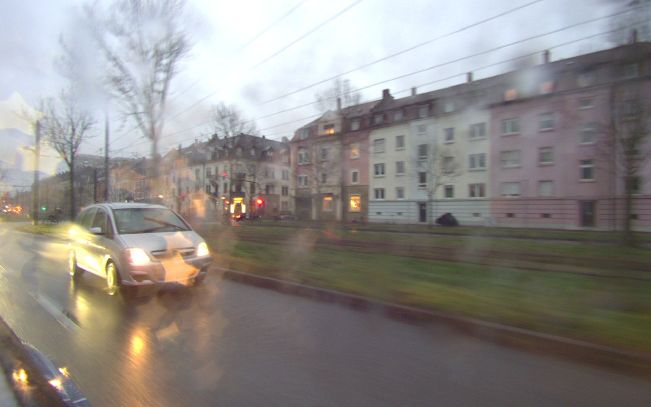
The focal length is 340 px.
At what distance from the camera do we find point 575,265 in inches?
311

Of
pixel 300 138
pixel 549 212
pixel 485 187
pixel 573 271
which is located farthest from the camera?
pixel 300 138

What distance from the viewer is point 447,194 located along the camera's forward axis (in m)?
38.0

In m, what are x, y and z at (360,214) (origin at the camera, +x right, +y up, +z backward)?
(5.34, -1.51, -45.10)

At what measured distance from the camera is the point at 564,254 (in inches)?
398

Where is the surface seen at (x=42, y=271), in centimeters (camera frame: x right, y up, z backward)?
(-666, -161, -812)

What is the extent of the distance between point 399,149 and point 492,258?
33.7 meters

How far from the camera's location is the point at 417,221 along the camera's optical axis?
39629mm

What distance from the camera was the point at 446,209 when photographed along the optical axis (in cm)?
3737

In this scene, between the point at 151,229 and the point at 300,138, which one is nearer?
the point at 151,229

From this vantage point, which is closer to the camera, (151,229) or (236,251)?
(151,229)

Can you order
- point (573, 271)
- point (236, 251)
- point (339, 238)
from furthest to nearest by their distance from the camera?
point (339, 238) > point (236, 251) > point (573, 271)

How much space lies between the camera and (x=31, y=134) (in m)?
21.4

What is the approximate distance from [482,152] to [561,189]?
25.3ft

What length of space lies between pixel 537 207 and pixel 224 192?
5337 cm

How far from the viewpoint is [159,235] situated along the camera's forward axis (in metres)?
6.65

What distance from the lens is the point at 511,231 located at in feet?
89.6

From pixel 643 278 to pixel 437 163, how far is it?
111 ft

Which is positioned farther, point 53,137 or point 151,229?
point 53,137

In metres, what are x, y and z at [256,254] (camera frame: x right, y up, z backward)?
(-1.79, -1.42, -9.51)

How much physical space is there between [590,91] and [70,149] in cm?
2455

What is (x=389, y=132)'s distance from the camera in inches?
1677

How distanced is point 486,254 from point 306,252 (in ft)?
16.9
